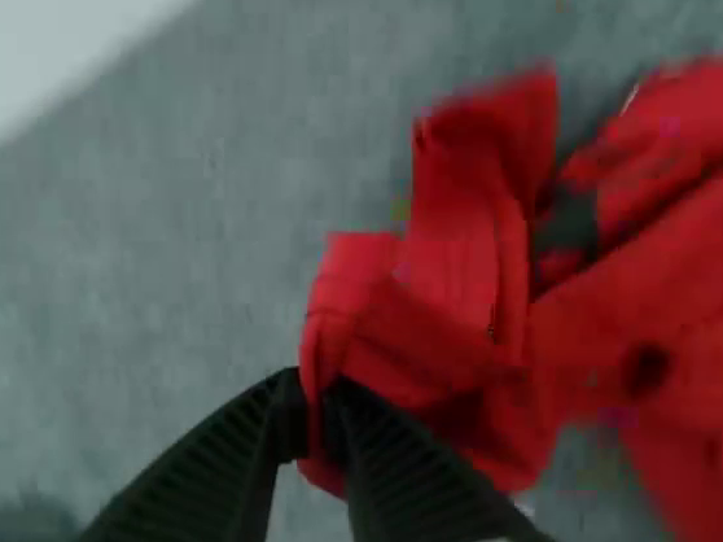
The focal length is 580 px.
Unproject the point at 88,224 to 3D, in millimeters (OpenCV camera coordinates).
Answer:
(-151, -25, 322)

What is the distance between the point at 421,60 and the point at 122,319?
0.201 metres

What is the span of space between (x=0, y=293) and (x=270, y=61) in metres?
0.200

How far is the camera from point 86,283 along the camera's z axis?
1.031 ft

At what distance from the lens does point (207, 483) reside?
0.092 m

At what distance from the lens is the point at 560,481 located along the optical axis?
237mm

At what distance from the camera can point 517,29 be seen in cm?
28.0

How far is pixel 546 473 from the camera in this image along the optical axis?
238 mm

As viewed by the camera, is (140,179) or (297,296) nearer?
(297,296)

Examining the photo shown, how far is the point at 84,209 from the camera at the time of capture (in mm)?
326

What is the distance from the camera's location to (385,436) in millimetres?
107

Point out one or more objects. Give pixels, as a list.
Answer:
- red shirt (505, 346)

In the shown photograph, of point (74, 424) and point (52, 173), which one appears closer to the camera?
point (74, 424)

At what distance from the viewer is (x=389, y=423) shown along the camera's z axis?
0.361ft

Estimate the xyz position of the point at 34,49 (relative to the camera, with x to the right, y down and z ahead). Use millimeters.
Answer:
(-182, -123, 326)

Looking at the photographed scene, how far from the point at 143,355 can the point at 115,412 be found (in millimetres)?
31

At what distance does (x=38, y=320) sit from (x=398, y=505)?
293mm

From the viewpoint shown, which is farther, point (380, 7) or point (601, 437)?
point (380, 7)
